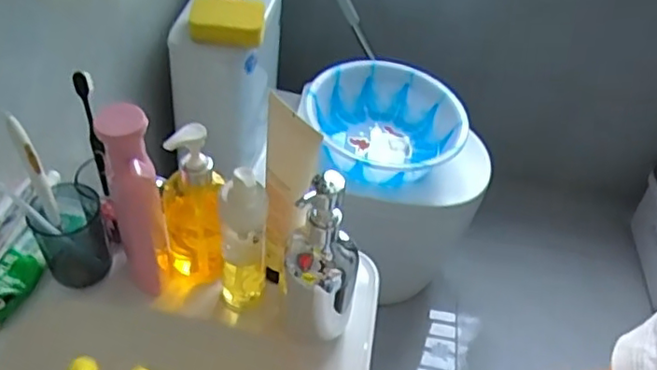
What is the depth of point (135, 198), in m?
0.588
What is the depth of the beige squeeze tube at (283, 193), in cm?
62.5
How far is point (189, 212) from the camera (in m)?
0.615
